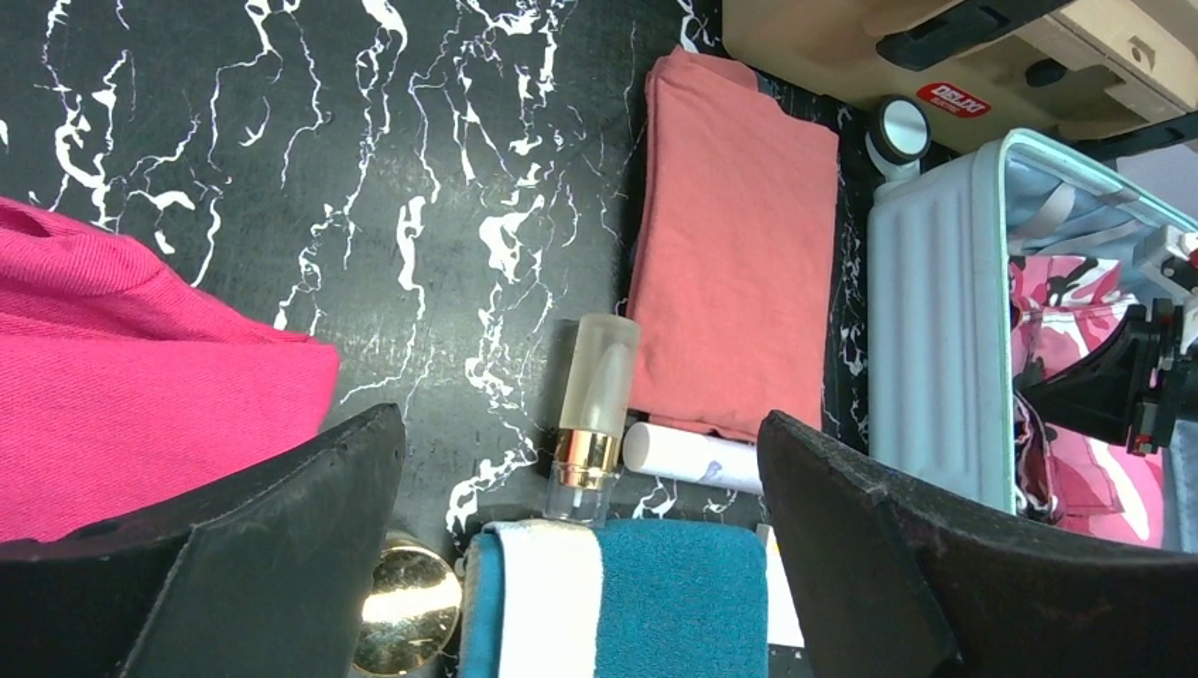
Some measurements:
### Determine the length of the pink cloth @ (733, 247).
About 26.0 cm

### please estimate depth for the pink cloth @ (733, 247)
About 41.6 cm

